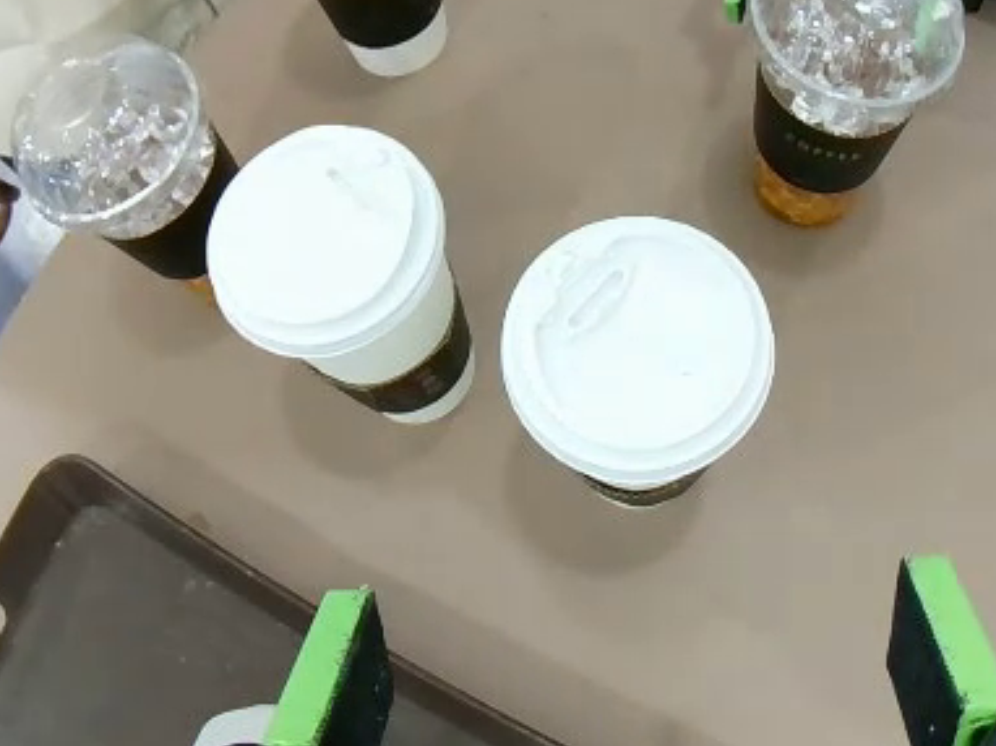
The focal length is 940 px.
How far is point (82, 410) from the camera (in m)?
0.49
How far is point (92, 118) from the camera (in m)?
0.36
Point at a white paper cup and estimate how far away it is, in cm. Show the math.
Position in the image: (327, 233)
Edge pixels: (219, 307), (443, 259)
Apparent size = √((443 − 219)² + (307 − 259)²) = 229 px
Real size ≈ 7.8 cm
Distance = focal length × real size / apparent size = 940 × 7.8 / 229 = 32.0 cm
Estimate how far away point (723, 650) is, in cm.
40.8
